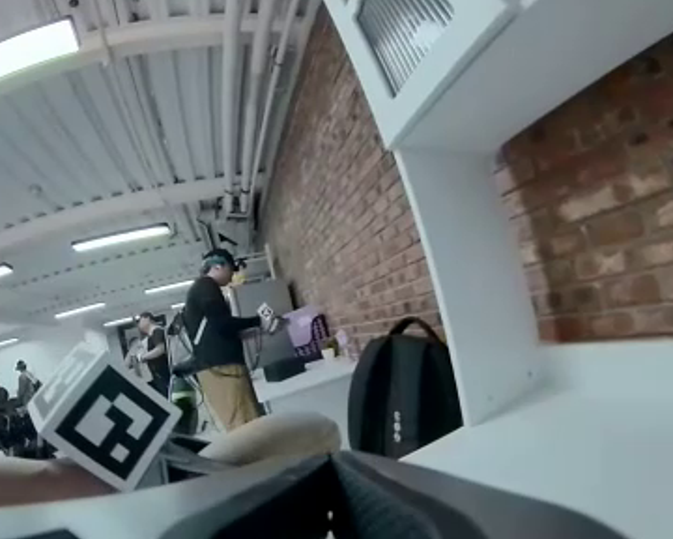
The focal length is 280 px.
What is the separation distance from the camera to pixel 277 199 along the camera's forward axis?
8.603 ft

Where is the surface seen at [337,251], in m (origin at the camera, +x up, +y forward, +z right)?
(0.100, 1.582, 0.005)

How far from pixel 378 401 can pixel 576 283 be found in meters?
0.530

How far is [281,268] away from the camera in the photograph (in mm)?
3077

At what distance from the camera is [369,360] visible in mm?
685

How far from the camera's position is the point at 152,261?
3.684m

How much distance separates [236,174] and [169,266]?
6.510 feet

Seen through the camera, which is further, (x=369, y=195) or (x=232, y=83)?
(x=232, y=83)

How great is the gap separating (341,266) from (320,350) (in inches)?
26.00

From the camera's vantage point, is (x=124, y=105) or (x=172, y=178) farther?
(x=172, y=178)

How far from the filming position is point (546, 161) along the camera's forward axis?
50.3cm

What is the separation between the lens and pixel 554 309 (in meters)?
0.528

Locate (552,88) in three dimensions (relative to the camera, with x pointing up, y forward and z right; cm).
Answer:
(30.4, 36.4, 34.7)

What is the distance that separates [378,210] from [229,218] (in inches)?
103.22

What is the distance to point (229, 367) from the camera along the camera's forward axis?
1.469m

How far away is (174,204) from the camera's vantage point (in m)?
2.976

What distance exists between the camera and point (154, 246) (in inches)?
144.39

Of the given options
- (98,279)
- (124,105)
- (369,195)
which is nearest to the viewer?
(369,195)

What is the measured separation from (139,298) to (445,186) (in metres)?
4.487

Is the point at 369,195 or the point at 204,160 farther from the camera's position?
the point at 204,160

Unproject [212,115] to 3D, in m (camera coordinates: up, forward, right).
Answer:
(1.340, 2.196, -1.045)

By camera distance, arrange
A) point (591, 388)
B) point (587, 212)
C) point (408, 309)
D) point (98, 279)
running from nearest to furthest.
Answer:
1. point (591, 388)
2. point (587, 212)
3. point (408, 309)
4. point (98, 279)

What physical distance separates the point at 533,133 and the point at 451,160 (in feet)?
0.677
